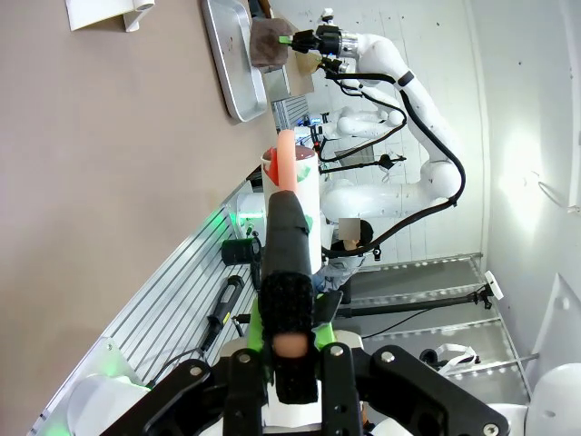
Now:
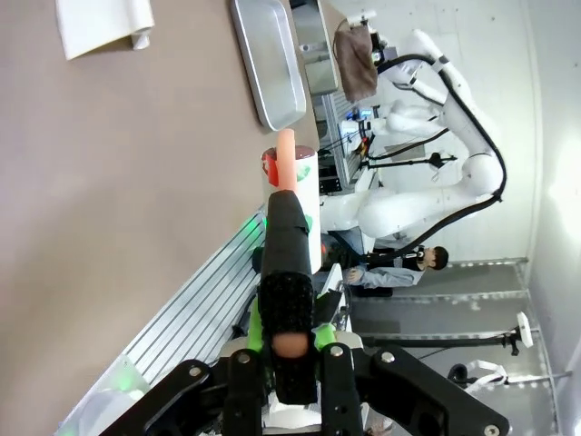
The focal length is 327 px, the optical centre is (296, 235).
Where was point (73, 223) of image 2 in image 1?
[71, 181]
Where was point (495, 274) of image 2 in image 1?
[450, 271]
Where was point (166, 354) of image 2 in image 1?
[148, 340]
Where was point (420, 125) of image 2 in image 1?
[370, 127]
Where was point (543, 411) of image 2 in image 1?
[515, 394]
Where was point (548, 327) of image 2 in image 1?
[509, 315]
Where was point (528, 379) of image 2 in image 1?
[496, 365]
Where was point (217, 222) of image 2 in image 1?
[196, 200]
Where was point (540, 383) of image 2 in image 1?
[508, 368]
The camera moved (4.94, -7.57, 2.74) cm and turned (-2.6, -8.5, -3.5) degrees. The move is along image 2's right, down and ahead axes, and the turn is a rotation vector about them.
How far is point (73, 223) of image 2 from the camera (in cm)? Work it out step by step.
In image 1: (71, 181)
Lens distortion: too large to triangulate
Depth by eye ≈ 30.8 cm
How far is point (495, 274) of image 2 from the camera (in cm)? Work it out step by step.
In image 1: (450, 271)
Lens distortion: too large to triangulate
Depth by eye ≈ 387.0 cm
